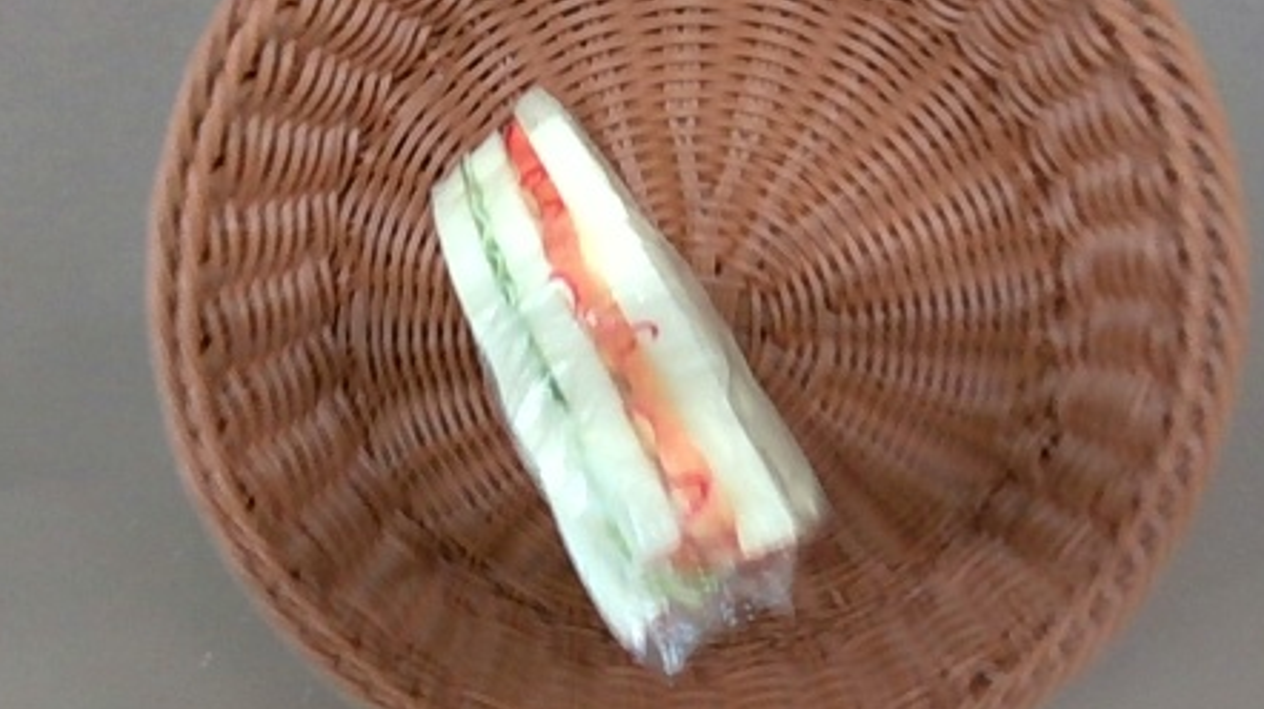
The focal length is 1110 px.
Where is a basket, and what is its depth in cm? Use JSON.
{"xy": [358, 618], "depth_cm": 33.3}
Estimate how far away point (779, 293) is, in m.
0.334
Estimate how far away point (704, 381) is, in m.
0.253
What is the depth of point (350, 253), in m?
0.332
